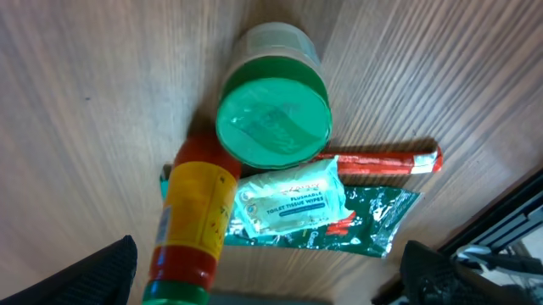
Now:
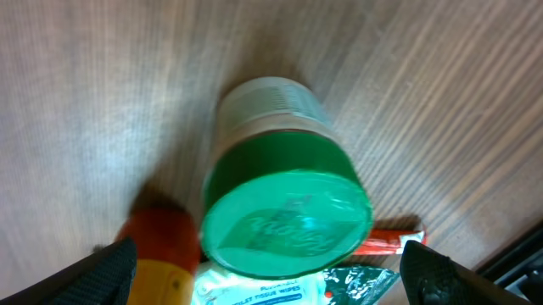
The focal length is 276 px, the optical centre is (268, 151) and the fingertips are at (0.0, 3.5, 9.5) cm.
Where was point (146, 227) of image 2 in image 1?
[199, 142]
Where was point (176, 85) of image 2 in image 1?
[214, 26]
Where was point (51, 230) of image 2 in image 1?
[134, 150]
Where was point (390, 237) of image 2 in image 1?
[404, 157]
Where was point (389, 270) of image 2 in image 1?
[408, 191]
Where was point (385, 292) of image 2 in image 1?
[405, 213]
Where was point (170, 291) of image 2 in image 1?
[219, 183]
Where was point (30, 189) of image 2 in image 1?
[119, 118]
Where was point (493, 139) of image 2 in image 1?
[504, 57]
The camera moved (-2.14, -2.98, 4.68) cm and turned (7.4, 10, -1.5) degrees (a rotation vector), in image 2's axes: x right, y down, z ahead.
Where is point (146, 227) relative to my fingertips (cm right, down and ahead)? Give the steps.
In image 1: (199, 142)
Lens distortion: small
With the camera's turn undone = (199, 142) rotated by (-7.4, -10, 1.5) degrees = (144, 176)
Shift in y = 176 − 227 = -51 px
Pixels from centre = 176 − 151 = 25 px
Depth = (focal length × move down − pixels from centre × move ahead) ÷ shift = (276 × (-2.98) − 25 × 4.68) ÷ (-51) = (-822.48 − 117) ÷ (-51) = -939.48 ÷ (-51) = 18.4 cm
Right of the camera = (x − centre x) × depth ÷ focal length = (146 − 268) × 18.4 ÷ 276 = -8.1 cm
Down from the camera = (y − centre y) × depth ÷ focal length = (227 − 151) × 18.4 ÷ 276 = 5.1 cm
Offset = (right, down, depth) − fingertips = (-8.1, 5.1, 18.4) − (0.0, 3.5, 9.5) = (-8.1, 1.6, 8.9) cm
Between the fingers? no
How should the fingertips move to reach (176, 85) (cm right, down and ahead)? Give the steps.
In image 1: (214, 26)
Lens distortion: small
With the camera's turn undone = (214, 26) rotated by (-7.4, -10, 1.5) degrees = (169, 60)
Shift in y = 60 − 85 = -25 px
Pixels from centre = 60 − 151 = -91 px
Depth = (focal length × move down − pixels from centre × move ahead) ÷ shift = (276 × (-2.98) − (-91) × 4.68) ÷ (-25) = (-822.48 − (-425.88)) ÷ (-25) = -396.6 ÷ (-25) = 15.9 cm
Right of the camera = (x − centre x) × depth ÷ focal length = (176 − 268) × 15.9 ÷ 276 = -5.3 cm
Down from the camera = (y − centre y) × depth ÷ focal length = (85 − 151) × 15.9 ÷ 276 = -3.8 cm
Offset = (right, down, depth) − fingertips = (-5.3, -3.8, 15.9) − (0.0, 3.5, 9.5) = (-5.3, -7.3, 6.4) cm
Between the fingers? no
